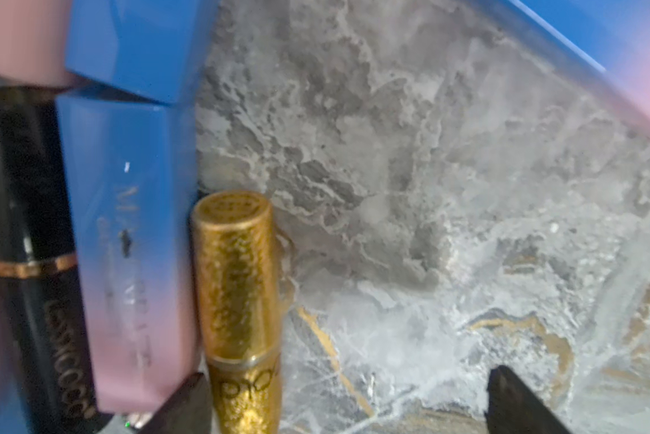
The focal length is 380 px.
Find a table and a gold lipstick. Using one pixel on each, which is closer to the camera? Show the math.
Table: pixel (465, 233), depth ≈ 10.6 cm
Gold lipstick: pixel (240, 321), depth ≈ 8.3 cm
Compare the depths: 8.3 < 10.6
Closer to the camera: gold lipstick
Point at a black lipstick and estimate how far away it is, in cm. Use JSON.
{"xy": [37, 291], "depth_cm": 7.7}
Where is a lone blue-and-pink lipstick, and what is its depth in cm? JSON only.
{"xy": [607, 12], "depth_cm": 7.1}
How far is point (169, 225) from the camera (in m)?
0.08
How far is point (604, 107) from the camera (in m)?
0.10
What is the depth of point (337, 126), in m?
0.09
